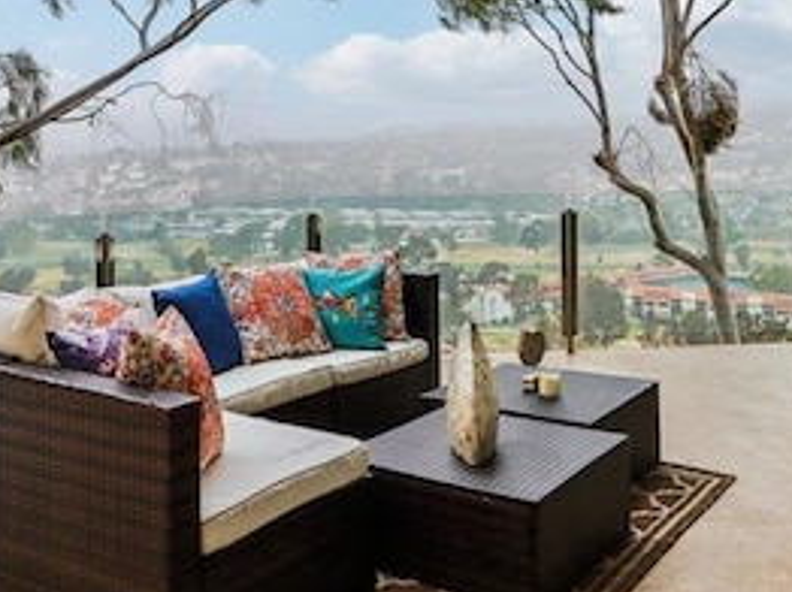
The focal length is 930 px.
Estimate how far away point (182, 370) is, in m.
2.225
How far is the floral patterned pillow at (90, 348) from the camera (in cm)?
235.2
